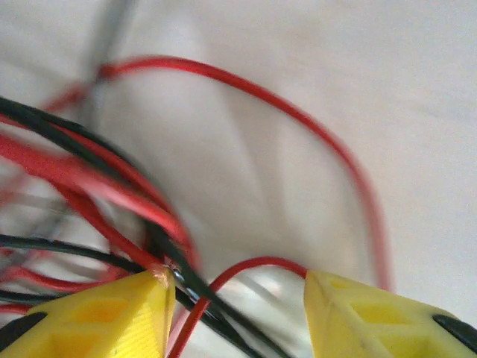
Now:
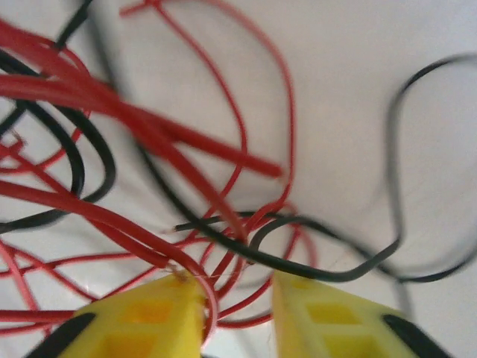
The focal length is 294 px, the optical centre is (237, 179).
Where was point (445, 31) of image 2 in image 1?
out of view
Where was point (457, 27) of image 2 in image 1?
out of view
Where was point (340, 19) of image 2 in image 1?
out of view
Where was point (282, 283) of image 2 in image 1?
on the gripper
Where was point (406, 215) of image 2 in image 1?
out of view
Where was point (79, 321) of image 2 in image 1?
on the gripper
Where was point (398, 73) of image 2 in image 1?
out of view
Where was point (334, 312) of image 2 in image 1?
on the gripper
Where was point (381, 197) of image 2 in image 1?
out of view
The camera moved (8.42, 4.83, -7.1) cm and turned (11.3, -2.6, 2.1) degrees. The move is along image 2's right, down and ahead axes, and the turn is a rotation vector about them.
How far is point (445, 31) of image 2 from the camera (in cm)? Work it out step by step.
Match in image 1: out of view, so can't triangulate
Depth ≈ 15.4 cm
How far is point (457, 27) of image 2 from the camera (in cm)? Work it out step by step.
Match in image 1: out of view, so can't triangulate
Depth ≈ 15.3 cm
